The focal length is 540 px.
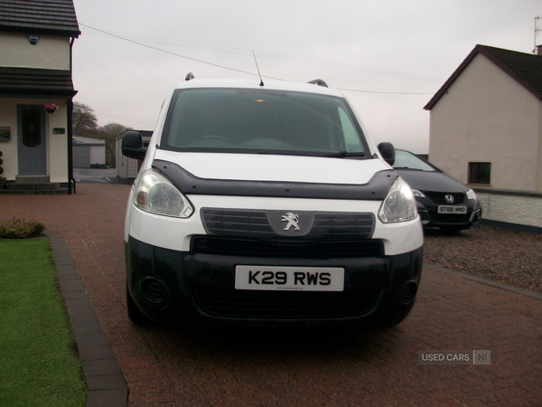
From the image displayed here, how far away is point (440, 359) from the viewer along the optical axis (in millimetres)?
3457

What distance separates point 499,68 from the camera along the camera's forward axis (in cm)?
2300

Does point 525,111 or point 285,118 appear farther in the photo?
point 525,111

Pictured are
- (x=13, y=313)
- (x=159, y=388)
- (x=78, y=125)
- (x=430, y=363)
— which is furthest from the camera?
(x=78, y=125)

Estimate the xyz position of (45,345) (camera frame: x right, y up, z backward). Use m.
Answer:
(-1.42, -0.89, -3.41)

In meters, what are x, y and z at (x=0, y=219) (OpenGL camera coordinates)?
(-5.04, -0.29, -10.06)

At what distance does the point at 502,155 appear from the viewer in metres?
22.7

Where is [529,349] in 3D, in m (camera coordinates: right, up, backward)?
(1.77, -1.00, -3.70)

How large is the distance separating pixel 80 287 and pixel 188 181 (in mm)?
2387

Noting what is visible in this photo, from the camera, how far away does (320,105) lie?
457cm

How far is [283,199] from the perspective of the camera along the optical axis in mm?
3033

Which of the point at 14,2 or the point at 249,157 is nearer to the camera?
the point at 249,157

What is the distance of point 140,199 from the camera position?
328cm

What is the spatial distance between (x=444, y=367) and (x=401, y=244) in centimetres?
86

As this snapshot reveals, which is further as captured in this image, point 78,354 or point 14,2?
point 14,2

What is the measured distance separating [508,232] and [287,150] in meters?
7.61

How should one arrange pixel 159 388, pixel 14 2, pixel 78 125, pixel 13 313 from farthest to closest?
pixel 78 125, pixel 14 2, pixel 13 313, pixel 159 388

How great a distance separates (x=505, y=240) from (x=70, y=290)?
23.7ft

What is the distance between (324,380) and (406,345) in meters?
0.90

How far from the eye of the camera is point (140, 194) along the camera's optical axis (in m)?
3.29

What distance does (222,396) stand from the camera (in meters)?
2.80

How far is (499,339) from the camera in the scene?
3887 mm

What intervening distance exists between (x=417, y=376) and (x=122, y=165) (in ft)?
108
